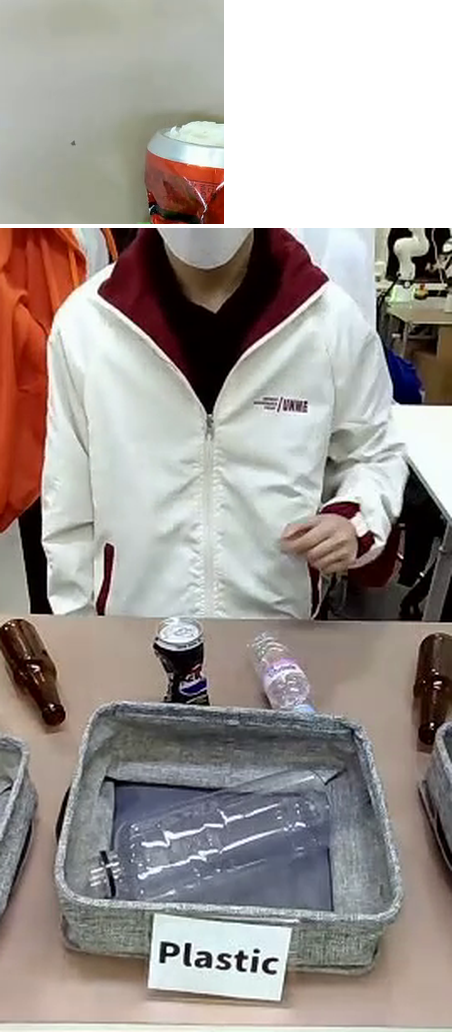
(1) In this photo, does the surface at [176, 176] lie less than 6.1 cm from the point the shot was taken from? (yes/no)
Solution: no
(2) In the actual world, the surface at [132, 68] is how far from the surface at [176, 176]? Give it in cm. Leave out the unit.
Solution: 5.3
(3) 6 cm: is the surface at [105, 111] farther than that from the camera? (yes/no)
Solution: yes
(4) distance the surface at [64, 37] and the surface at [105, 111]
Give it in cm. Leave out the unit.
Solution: 3.7
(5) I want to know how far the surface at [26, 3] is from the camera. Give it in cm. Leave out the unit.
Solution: 13.9
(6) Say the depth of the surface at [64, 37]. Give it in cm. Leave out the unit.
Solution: 13.9
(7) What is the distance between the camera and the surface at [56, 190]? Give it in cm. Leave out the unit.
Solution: 15.0
